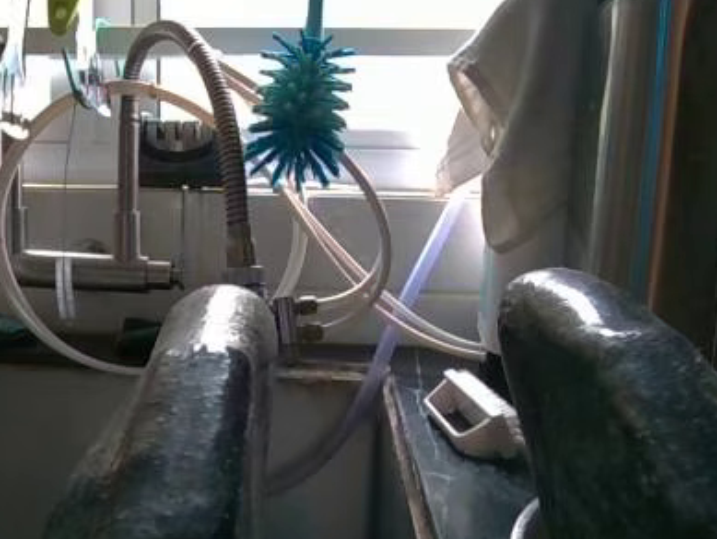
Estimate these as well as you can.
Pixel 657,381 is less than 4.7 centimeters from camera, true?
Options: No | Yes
No
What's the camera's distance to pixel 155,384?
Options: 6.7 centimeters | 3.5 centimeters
6.7 centimeters
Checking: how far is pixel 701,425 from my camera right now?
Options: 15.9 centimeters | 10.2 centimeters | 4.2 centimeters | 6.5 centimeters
6.5 centimeters
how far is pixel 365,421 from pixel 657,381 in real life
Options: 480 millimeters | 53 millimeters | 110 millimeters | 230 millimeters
480 millimeters
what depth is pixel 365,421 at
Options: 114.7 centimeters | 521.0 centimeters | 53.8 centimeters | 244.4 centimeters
53.8 centimeters
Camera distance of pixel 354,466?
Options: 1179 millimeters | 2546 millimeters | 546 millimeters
546 millimeters
